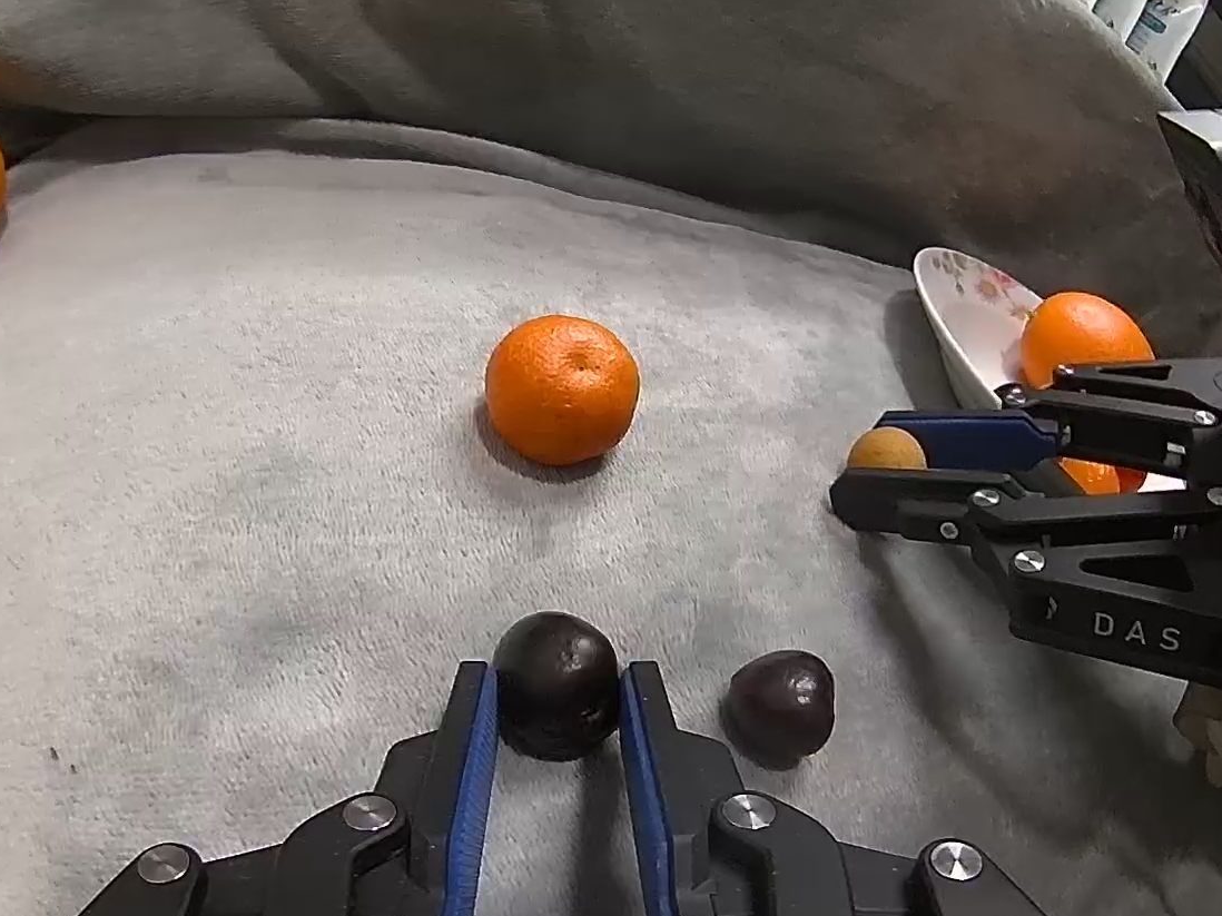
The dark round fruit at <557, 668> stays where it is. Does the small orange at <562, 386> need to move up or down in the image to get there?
down
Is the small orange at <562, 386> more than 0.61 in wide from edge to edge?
Yes
